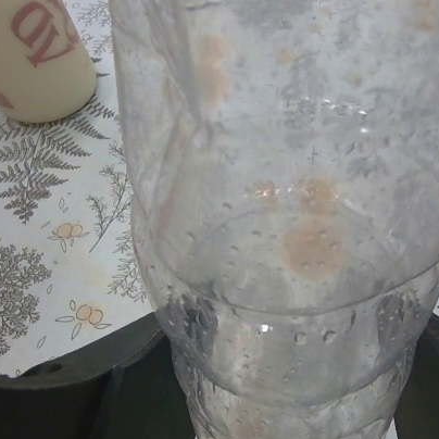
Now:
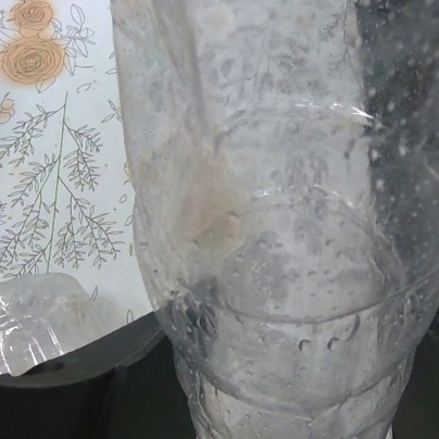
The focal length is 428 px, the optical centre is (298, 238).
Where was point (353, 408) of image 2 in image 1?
moved
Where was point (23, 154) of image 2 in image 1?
hidden
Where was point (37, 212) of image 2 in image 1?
hidden
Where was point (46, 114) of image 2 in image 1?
hidden
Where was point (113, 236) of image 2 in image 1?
hidden
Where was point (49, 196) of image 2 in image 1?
hidden
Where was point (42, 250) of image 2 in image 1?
hidden
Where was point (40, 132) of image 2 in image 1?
hidden
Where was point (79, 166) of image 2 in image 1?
hidden
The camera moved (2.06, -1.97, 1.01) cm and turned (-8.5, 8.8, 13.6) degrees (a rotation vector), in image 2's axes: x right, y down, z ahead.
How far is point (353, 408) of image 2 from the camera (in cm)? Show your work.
Same point in image 1: it moved, so can't triangulate
Depth by eye ≈ 9.3 cm
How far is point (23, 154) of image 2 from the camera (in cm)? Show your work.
Same point in image 1: hidden, so can't triangulate
Depth by eye ≈ 27.0 cm
